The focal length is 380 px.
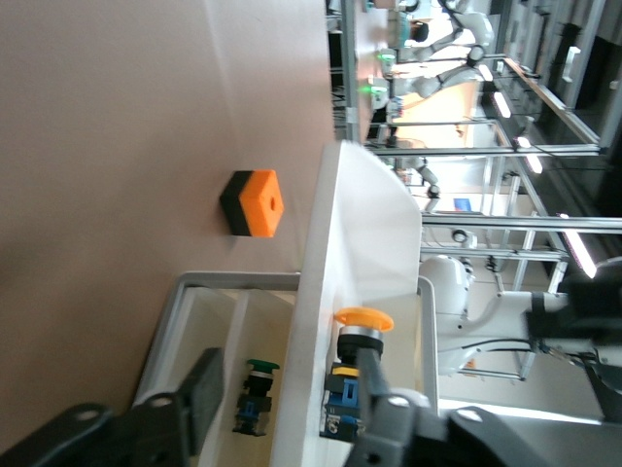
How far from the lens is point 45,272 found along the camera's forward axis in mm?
279

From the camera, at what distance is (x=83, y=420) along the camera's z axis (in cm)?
10.2

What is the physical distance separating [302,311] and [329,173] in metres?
0.088

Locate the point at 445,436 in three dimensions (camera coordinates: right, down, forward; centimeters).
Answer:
(3.7, 5.6, 10.5)

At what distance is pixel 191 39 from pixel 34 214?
30.0cm

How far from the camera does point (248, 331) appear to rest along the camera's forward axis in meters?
0.433

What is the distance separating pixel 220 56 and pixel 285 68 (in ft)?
1.010

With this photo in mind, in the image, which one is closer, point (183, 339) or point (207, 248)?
point (183, 339)

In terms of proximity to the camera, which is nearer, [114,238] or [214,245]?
[114,238]

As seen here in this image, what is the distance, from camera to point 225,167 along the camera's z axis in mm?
556

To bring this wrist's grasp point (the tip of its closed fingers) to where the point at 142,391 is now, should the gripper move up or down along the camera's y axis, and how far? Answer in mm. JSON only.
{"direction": "down", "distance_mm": 93}

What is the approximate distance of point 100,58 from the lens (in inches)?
12.76

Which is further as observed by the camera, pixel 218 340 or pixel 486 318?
pixel 486 318

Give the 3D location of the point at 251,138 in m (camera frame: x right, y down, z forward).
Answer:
(-0.108, -0.170, 0.645)

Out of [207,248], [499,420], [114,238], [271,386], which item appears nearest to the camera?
[499,420]

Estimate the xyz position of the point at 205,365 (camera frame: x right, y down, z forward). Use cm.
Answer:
(-4.1, 4.8, 14.0)

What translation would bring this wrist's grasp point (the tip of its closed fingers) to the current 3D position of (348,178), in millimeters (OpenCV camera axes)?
(35, -104, 103)

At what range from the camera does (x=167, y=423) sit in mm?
102

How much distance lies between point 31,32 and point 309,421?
317 millimetres

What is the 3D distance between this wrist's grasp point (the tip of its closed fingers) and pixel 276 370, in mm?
296

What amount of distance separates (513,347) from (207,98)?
707 millimetres

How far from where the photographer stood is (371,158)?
0.881 ft

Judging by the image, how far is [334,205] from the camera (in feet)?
0.747

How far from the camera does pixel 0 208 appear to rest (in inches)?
9.75

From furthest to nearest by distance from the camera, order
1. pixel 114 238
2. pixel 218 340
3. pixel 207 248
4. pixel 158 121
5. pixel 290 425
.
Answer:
pixel 207 248 → pixel 218 340 → pixel 158 121 → pixel 114 238 → pixel 290 425

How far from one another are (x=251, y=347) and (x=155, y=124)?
0.272 m

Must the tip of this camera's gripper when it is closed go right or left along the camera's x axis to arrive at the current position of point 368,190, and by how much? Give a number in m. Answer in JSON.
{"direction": "right", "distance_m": 0.051}
